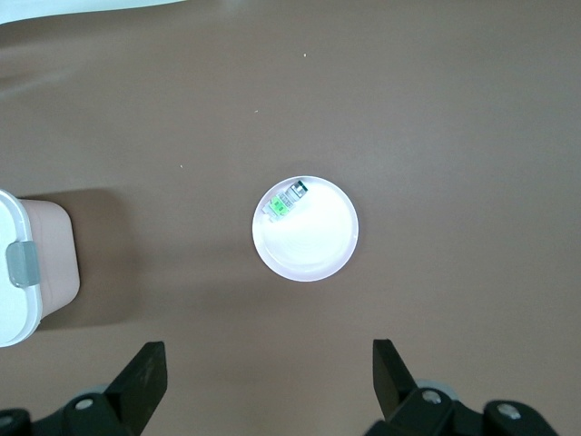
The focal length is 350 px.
distance from camera to the point at x=247, y=98 in m? No need to be exact. Digits only.
0.62
Looking at this photo, what's the depth of the point at x=291, y=264 in m? No need to be exact. Digits only.
0.63
how far the point at x=247, y=98 from the point at x=184, y=304
I need it in m. No need to be exact. Digits only.
0.39
How far into the scene is the point at x=11, y=229, counting from the camera in m? No need to be exact. Digits only.
0.50
Determine the distance from the point at x=90, y=137 to the point at x=11, y=229. I need it in m. No need to be exact. Digits only.
0.22
Can you tell how far the point at x=90, y=137 is from the camera in m? No need to be exact. Digits only.
0.64
What's the depth to the point at x=566, y=279 in m? No need to be exact. Digits only.
0.61
